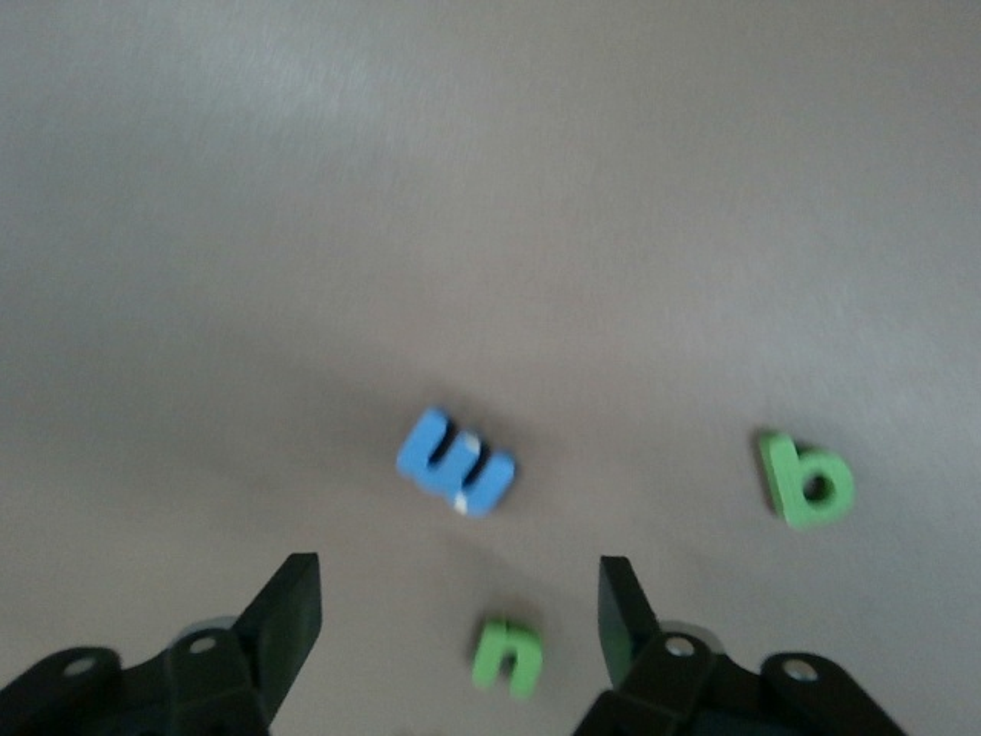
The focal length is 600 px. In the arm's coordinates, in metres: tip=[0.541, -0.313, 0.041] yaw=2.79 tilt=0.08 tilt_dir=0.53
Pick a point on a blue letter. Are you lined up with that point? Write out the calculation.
Blue letter: pixel (457, 460)
Where the gripper would land: (473, 528)
Offset right in the image ≈ -0.005 m
Offset up in the image ≈ 0.027 m
Image right, in the arm's axes = (cos(yaw), sin(yaw)) = (cos(2.79), sin(2.79)) = (-0.939, 0.344)
Image up, in the arm's axes = (-sin(yaw), cos(yaw)) = (-0.344, -0.939)
Move = offset right × image right + offset up × image up = -0.005 × (-0.939, 0.344) + 0.027 × (-0.344, -0.939) = (-0.005, -0.027) m
Target = tip + move = (0.541, -0.313) + (-0.005, -0.027) = (0.536, -0.340) m
Distance to move = √((-0.005)² + (-0.027)²) = 0.027 m
Lined up (within 0.02 m)? 0.027 ≥ 0.02, so no
